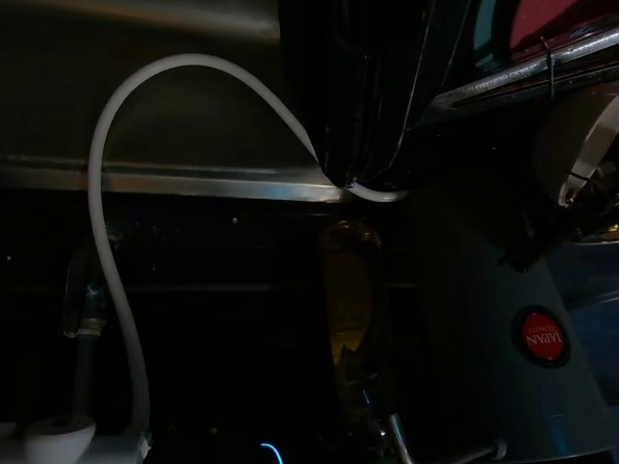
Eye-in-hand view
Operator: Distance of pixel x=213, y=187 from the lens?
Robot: Its depth is about 41.4 centimetres.
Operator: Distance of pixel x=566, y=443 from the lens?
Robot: Its depth is about 29.8 centimetres.
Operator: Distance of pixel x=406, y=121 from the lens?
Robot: Its depth is about 7.4 centimetres.
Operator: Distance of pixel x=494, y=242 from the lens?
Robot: Its depth is about 34.5 centimetres.
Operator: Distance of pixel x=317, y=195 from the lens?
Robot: Its depth is about 44.0 centimetres.
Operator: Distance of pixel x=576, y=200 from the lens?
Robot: Its depth is about 28.6 centimetres.
